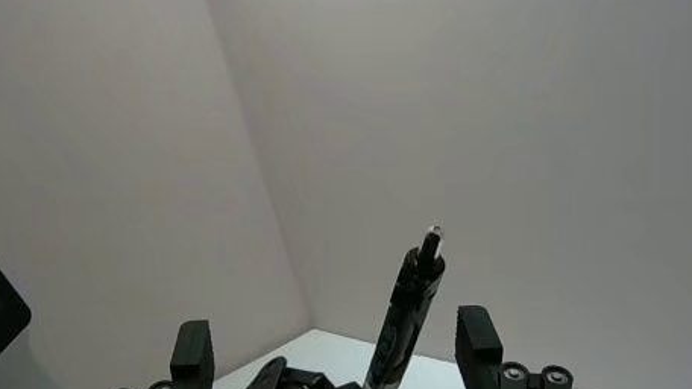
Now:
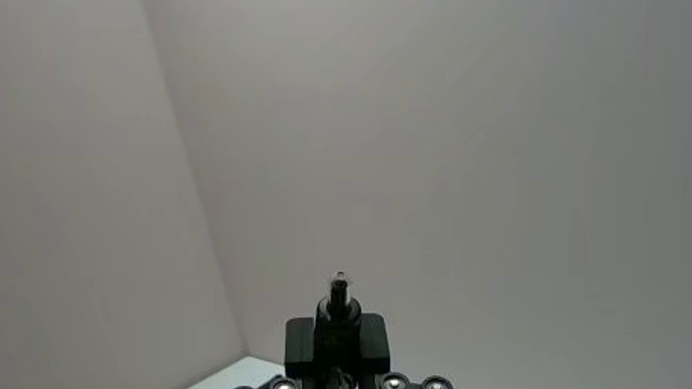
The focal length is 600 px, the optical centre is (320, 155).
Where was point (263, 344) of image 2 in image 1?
[329, 317]
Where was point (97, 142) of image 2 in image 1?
[166, 124]
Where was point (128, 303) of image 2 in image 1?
[199, 277]
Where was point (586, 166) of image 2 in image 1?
[648, 129]
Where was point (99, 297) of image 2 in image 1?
[172, 271]
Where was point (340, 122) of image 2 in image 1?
[398, 96]
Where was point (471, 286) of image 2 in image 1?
[532, 254]
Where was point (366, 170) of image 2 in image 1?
[425, 143]
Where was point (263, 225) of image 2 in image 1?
[325, 201]
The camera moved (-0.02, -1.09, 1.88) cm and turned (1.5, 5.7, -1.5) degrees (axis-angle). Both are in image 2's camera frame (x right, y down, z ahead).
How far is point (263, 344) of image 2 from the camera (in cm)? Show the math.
In image 1: (329, 317)
Lens distortion: small
With the camera's turn undone = (329, 317) rotated by (-1.5, -5.7, 1.5) degrees = (265, 334)
Disparity in y = 334 − 344 = -10 px
Pixels from centre = 334 − 155 = 179 px
Depth = (focal length × move down − pixels from centre × move ahead) / disparity = (600 × (-1.09) − 179 × 1.88) / (-10) = (-654 − 336.52) / (-10) = -990.52 / (-10) = 99.1 cm
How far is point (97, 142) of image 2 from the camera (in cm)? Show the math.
In image 1: (166, 124)
Lens distortion: small
With the camera's turn undone = (166, 124) rotated by (-1.5, -5.7, 1.5) degrees = (101, 134)
Disparity in y = 134 − 142 = -8 px, too small to triangulate
Estimated depth ≈ 82.6 cm
